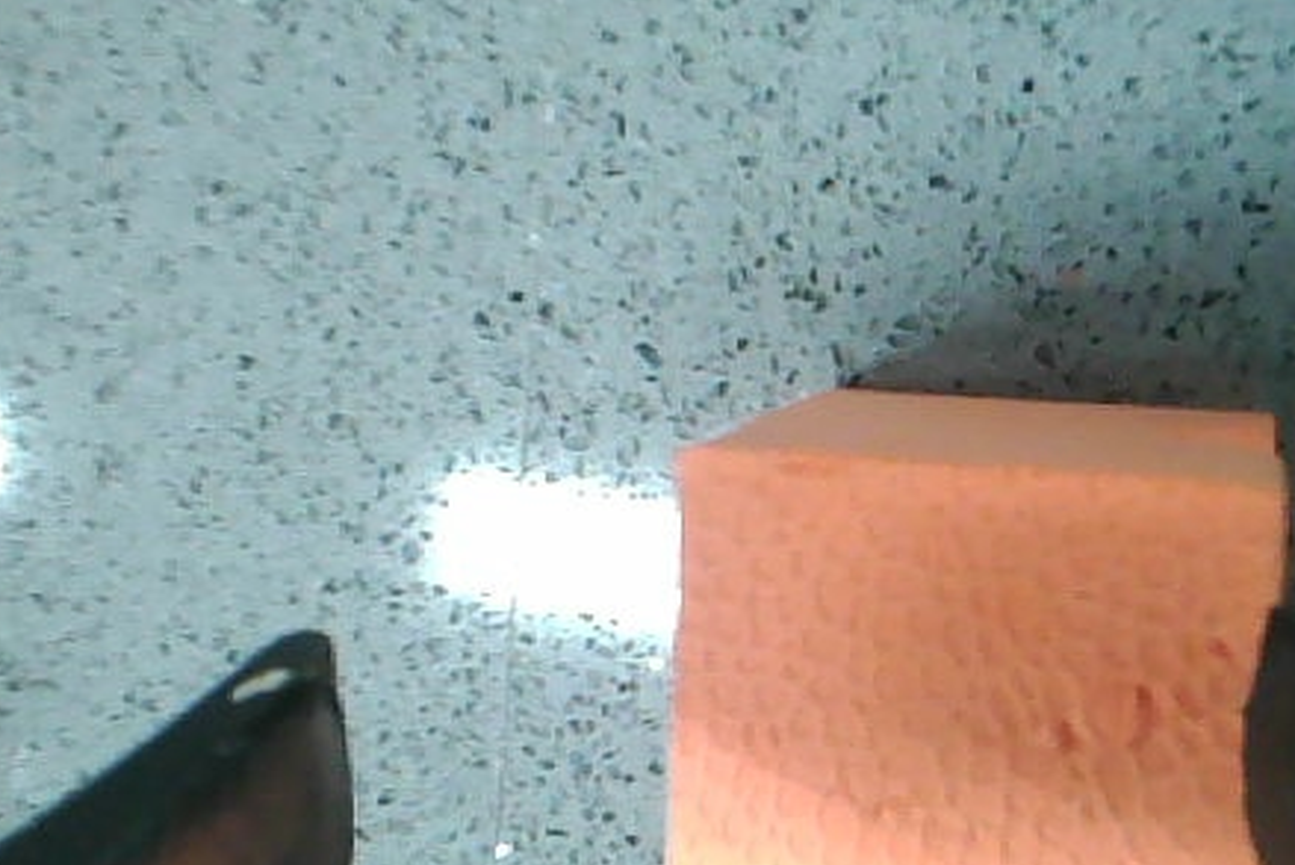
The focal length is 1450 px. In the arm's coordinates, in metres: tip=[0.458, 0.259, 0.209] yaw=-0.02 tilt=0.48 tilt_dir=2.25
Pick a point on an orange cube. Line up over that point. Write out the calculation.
Orange cube: pixel (980, 707)
Spot straight below the gripper: (908, 665)
Error right in the image ≈ 0.007 m
Error up in the image ≈ -0.004 m
Image right, in the arm's axes = (cos(yaw), sin(yaw)) = (cos(-0.02), sin(-0.02)) = (1.000, -0.020)
Image up, in the arm's axes = (-sin(yaw), cos(yaw)) = (0.020, 1.000)
Move = error right × image right + error up × image up = 0.007 × (1.000, -0.020) + (-0.004) × (0.020, 1.000) = (0.007, -0.004) m
New position = tip + move = (0.458, 0.259) + (0.007, -0.004) = (0.465, 0.255) m
Length of the move = √(0.007² + (-0.004)²) = 0.008 m
Lined up before the move (within 0.02 m)? 0.008 < 0.02, so yes
